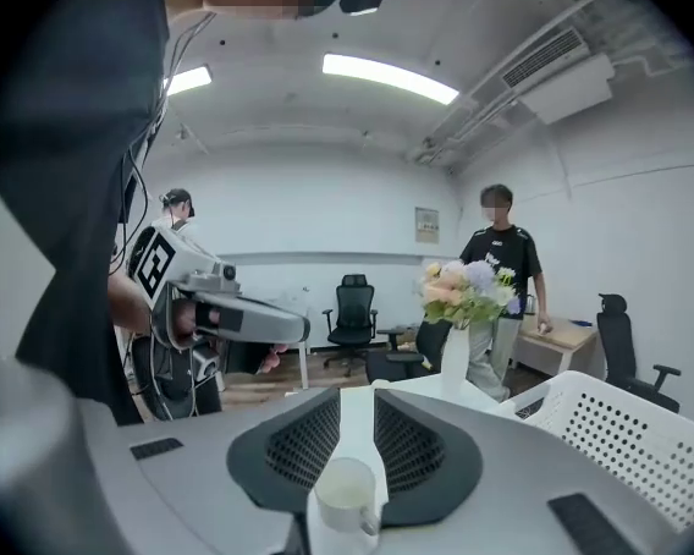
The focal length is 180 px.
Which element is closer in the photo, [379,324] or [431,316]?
[431,316]

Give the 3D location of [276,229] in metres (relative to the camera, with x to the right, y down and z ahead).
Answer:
(-0.948, -0.660, 2.416)

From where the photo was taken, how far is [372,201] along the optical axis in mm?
2637

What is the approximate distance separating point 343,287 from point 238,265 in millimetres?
1481

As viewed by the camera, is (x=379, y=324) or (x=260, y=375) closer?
(x=260, y=375)

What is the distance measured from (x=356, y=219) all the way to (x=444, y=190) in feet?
5.592

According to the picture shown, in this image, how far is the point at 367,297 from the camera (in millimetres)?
2384

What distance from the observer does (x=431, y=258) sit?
2851mm

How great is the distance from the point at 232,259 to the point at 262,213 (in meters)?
0.747

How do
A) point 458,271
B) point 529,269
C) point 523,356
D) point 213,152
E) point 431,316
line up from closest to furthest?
1. point 458,271
2. point 431,316
3. point 529,269
4. point 523,356
5. point 213,152

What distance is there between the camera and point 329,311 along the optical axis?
211.9 cm

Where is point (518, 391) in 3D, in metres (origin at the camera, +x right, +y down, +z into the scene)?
(1.803, 1.160, 1.250)

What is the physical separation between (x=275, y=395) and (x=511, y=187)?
3782mm

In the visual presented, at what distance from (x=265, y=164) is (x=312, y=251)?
1.462 m

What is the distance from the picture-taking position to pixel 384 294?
8.990 feet

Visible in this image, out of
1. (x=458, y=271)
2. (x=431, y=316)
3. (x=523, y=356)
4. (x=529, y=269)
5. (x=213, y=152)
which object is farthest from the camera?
(x=213, y=152)

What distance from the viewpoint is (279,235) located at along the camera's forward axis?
7.948 feet

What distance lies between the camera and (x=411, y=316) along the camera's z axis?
281.8cm

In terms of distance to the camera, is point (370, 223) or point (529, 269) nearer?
point (529, 269)

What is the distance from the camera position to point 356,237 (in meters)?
2.605

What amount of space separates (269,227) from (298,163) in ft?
3.408

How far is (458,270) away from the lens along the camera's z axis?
14.99 inches

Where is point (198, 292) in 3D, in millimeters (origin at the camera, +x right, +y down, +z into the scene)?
(-142, 11, 151)
